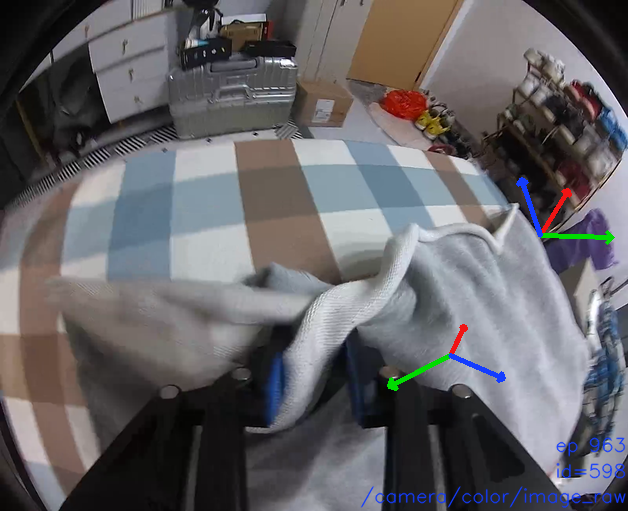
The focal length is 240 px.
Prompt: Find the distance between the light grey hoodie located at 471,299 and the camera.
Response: 0.144 meters

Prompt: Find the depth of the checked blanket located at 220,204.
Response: 0.163 meters

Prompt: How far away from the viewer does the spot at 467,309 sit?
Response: 0.138 meters

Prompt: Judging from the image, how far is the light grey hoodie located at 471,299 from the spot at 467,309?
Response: 0.012 meters

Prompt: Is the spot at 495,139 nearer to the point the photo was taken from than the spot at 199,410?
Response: no

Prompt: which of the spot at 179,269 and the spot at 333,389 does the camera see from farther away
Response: the spot at 179,269

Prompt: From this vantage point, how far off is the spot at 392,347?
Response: 0.113 meters

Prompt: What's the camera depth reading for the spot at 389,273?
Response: 0.121 meters

